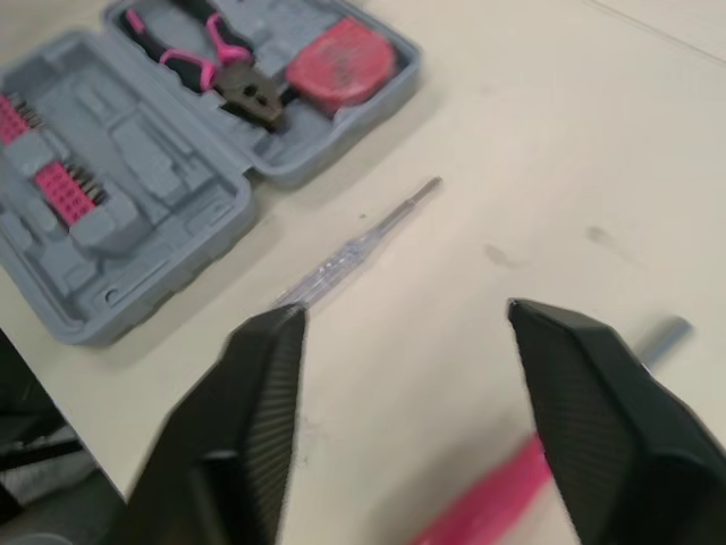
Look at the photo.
**Question:** Please give distance of point (609,359) from point (196,26).
(1) 54.7 centimetres
(2) 92.0 centimetres
(3) 154.6 centimetres
(4) 32.5 centimetres
**Answer:** (4) 32.5 centimetres

**Question:** Please give distance of point (307,274) from point (386,127).
(1) 10.4 centimetres
(2) 21.2 centimetres
**Answer:** (1) 10.4 centimetres

**Question:** Please give distance of point (70,109) from point (231,98).
(1) 6.1 centimetres
(2) 20.4 centimetres
(3) 11.2 centimetres
**Answer:** (3) 11.2 centimetres

**Question:** With point (609,359) as zero, what's the depth of point (196,26)?
(1) 11.8 centimetres
(2) 6.2 centimetres
(3) 22.4 centimetres
(4) 42.7 centimetres
**Answer:** (3) 22.4 centimetres

**Question:** the depth at point (356,495)?
(1) 4.0 centimetres
(2) 19.0 centimetres
(3) 1.8 centimetres
(4) 8.7 centimetres
**Answer:** (2) 19.0 centimetres

**Question:** For this image, is point (307,274) less than 30 centimetres away from the camera?
(1) Yes
(2) No
**Answer:** (1) Yes

